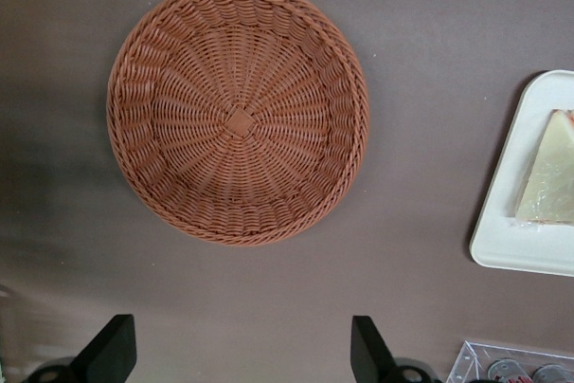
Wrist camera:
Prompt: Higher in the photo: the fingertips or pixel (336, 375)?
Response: The fingertips are higher in the photo.

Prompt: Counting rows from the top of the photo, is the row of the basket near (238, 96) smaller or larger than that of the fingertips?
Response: The row number is smaller for the basket near (238, 96).

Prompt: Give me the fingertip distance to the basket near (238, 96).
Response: 33.3 centimeters in a straight line.

